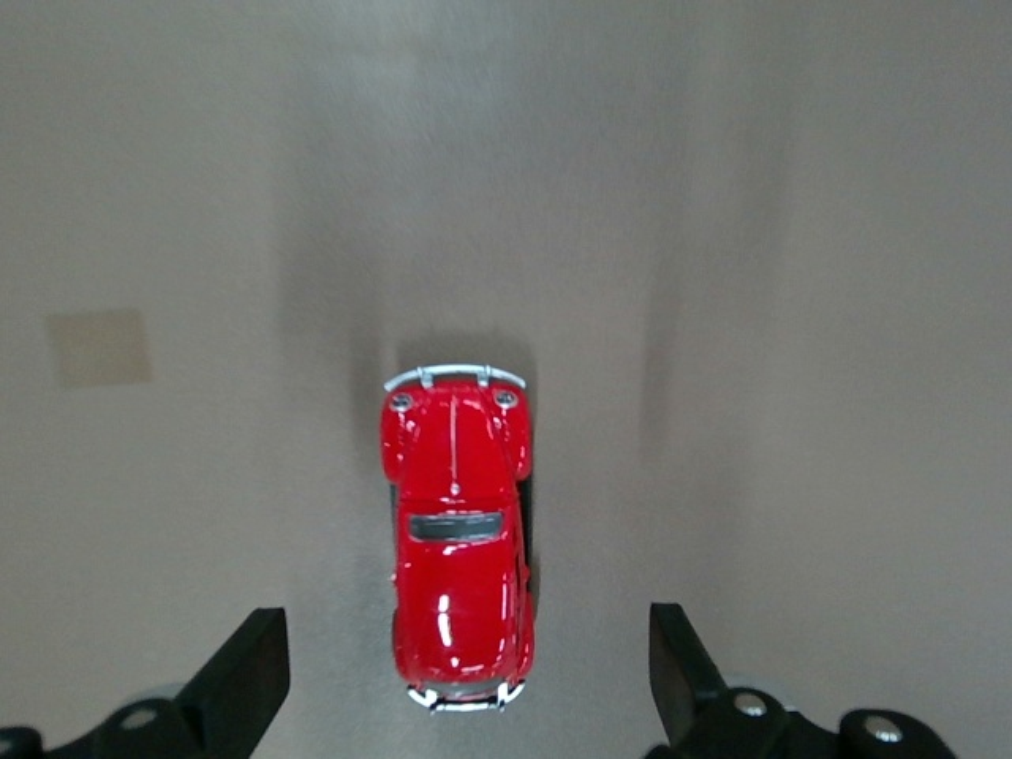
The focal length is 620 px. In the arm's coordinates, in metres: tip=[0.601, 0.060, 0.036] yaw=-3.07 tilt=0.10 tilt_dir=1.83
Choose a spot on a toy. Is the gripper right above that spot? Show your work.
Toy: at (454, 426)
Where the gripper would land: (473, 598)
Error right in the picture ≈ -0.004 m
Error up in the picture ≈ 0.049 m
Picture right, in the arm's axes = (cos(yaw), sin(yaw)) = (cos(-3.07), sin(-3.07)) = (-0.997, -0.072)
Picture up, in the arm's axes = (-sin(yaw), cos(yaw)) = (0.072, -0.997)
Move = error right × picture right + error up × picture up = -0.004 × (-0.997, -0.072) + 0.049 × (0.072, -0.997) = (0.008, -0.049) m
New position = tip + move = (0.601, 0.060) + (0.008, -0.049) = (0.609, 0.011) m
Distance to move = √(0.008² + (-0.049)²) = 0.050 m
Lined up (within 0.02 m)? 0.050 ≥ 0.02, so no
